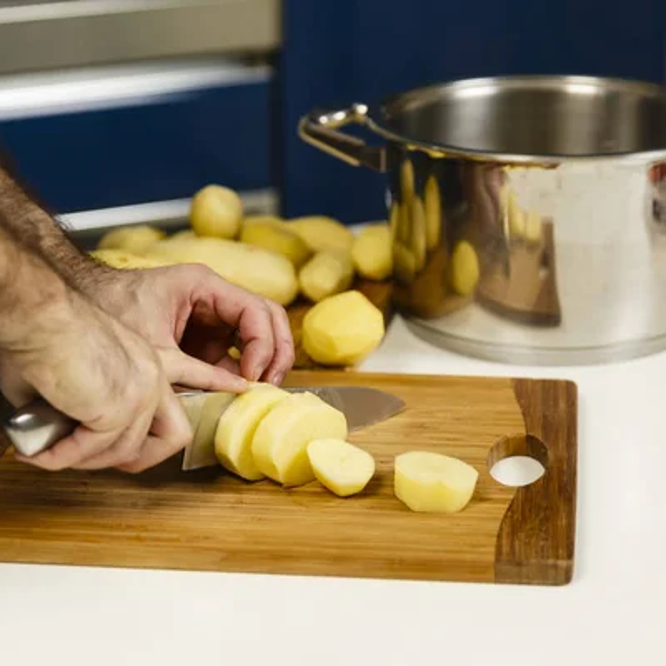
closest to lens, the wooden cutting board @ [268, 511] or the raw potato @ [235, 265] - the wooden cutting board
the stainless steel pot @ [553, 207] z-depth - 1.4 m
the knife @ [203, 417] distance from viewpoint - 1.3 m
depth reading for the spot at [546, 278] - 1.4 m
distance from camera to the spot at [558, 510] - 1.3 m
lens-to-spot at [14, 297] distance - 1.1 m
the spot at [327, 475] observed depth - 1.3 m
